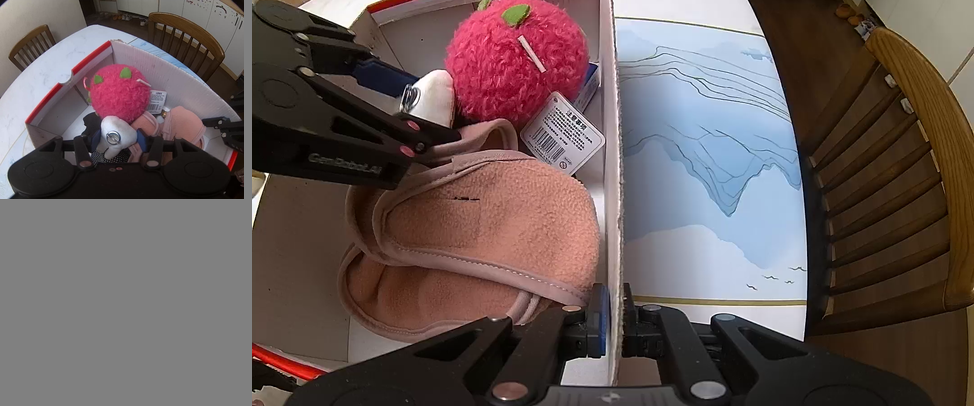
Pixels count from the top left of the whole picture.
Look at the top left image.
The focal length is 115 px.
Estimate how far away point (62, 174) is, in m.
0.048
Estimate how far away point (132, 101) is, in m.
0.142
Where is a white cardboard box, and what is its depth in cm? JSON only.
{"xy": [152, 64], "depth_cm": 16.3}
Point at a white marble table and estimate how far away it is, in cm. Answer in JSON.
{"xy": [45, 68], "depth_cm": 32.4}
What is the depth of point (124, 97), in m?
0.139
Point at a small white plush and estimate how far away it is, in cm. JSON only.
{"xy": [117, 135], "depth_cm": 12.7}
